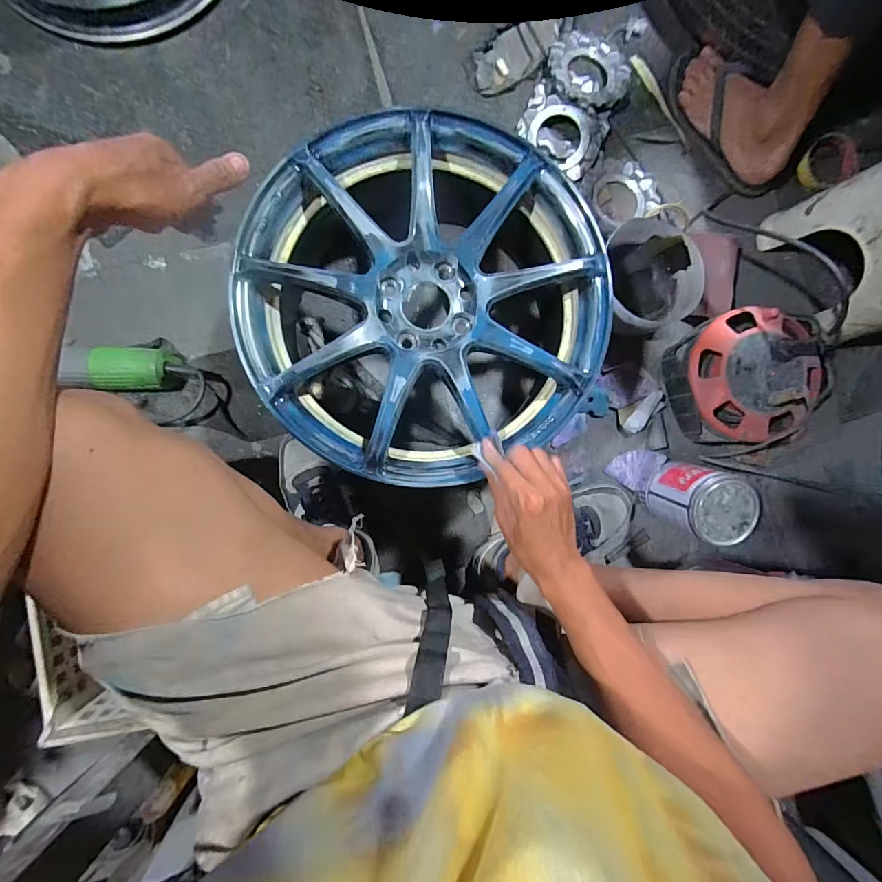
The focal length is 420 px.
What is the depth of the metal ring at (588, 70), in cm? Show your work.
Edge pixels: (547, 69), (631, 69)
Real size ≈ 13.6 cm
Size in pixels = 631 − 547 = 84 px
Distance from the camera = focal length × real size ÷ size in pixels = 420 × 13.6 ÷ 84 = 68.0 cm
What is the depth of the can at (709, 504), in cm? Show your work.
Edge pixels: (658, 471), (756, 528)
Real size ≈ 17.5 cm
Size in pixels = √((756 − 658)² + (528 − 471)²) = 113 px
Distance from the camera = focal length × real size ÷ size in pixels = 420 × 17.5 ÷ 113 = 65.0 cm
